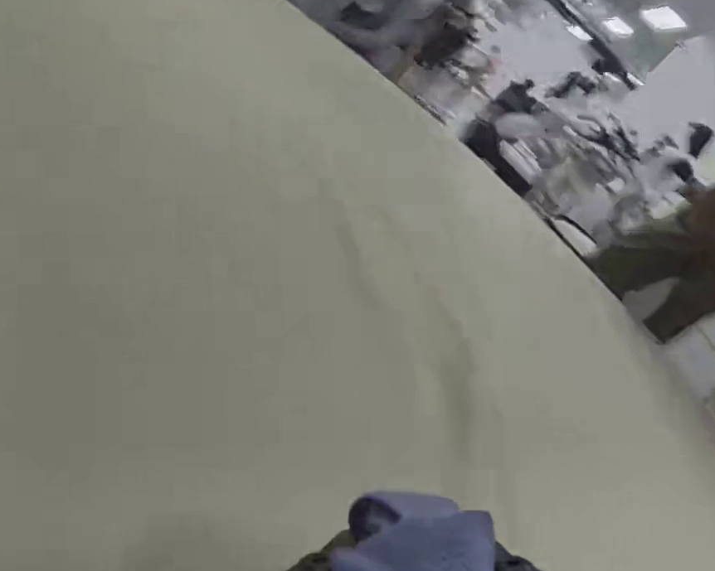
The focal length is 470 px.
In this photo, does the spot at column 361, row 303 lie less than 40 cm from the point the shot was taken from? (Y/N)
Y

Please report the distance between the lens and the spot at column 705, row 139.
250.8 cm

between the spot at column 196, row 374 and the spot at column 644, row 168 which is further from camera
The spot at column 644, row 168

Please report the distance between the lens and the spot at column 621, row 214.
287.3 cm

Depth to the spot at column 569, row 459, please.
31.7 cm

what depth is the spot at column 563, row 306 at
61.9 cm

